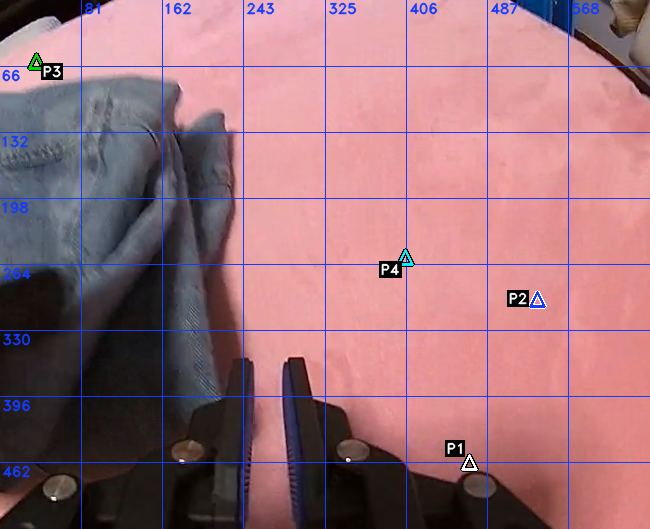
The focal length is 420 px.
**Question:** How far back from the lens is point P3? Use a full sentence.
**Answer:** The distance from the camera to point P3 is 42.5 cm.

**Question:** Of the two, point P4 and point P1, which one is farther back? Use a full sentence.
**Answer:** Between point P4 and point P1, the object deeper in the scene is point P4.

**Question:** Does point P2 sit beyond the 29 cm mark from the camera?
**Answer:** No

